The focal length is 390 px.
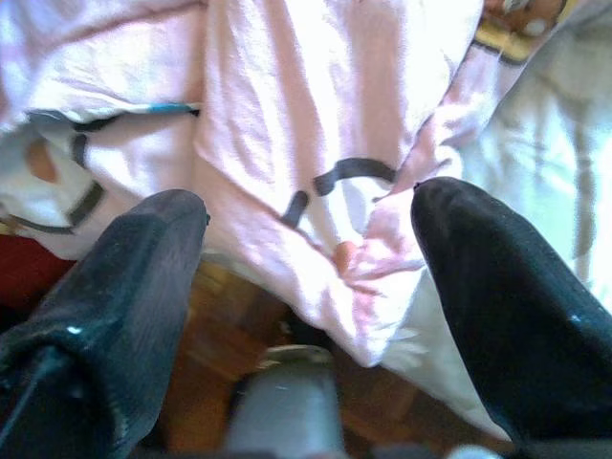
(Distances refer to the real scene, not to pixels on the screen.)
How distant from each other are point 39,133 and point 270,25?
15.6 centimetres

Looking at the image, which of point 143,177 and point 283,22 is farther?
point 143,177

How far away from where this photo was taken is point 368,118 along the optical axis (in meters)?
0.206

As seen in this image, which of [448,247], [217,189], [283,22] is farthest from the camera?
[217,189]

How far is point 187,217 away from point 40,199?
0.233 meters

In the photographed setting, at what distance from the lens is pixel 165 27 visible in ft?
0.689

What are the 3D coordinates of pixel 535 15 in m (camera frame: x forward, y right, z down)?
(0.204, 0.127, -0.113)

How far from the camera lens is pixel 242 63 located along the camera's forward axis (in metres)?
0.192

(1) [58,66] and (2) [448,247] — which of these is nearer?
(2) [448,247]

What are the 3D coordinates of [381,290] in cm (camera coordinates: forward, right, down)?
(24.4, 5.0, 4.1)

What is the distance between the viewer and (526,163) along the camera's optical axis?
0.808 ft

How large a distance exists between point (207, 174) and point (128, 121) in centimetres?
5.8

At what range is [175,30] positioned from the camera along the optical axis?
20.9 centimetres

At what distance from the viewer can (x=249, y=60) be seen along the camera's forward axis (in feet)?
0.628

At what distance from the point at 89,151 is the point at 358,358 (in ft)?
0.704

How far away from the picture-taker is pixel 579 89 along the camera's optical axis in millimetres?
249

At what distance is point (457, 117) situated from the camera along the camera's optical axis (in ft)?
0.751
